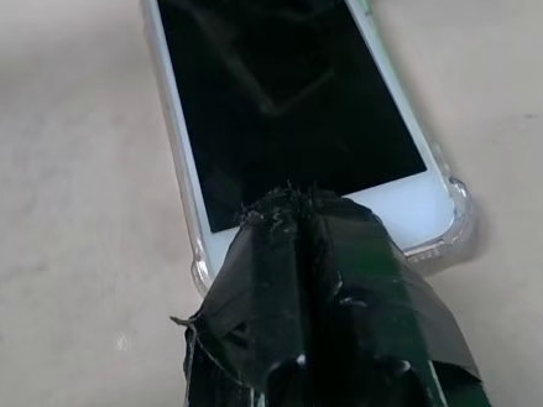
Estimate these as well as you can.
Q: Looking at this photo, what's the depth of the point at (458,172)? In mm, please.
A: ~110 millimeters
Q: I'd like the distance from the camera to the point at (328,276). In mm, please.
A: ~69 millimeters
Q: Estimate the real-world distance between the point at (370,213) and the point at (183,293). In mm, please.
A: ~46 millimeters
